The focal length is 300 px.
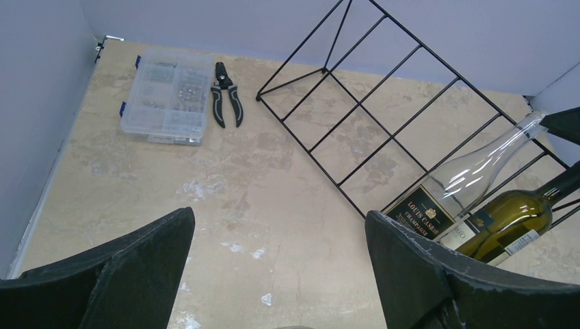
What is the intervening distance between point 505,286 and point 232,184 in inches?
19.41

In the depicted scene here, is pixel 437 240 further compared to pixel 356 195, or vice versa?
pixel 356 195

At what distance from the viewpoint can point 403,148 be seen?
25.48 inches

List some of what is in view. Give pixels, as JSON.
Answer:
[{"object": "rack", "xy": [383, 89]}]

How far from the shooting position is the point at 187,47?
2.197 ft

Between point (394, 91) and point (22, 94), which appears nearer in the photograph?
point (22, 94)

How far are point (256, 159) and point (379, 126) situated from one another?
29.8 cm

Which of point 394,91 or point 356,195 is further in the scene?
point 394,91

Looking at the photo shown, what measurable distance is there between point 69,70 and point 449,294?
682 millimetres

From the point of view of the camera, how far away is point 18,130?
421 millimetres

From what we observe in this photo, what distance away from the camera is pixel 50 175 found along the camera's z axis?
1.535ft

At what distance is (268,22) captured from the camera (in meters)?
0.634

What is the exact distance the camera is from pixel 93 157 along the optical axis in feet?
1.616

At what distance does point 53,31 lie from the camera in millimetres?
493

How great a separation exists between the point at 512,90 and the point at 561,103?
0.414 ft

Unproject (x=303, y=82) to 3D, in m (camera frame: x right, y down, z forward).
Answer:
(0.023, -0.193, 0.688)

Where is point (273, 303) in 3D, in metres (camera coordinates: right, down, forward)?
(-0.030, 0.208, 0.444)

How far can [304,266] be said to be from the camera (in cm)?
48.1
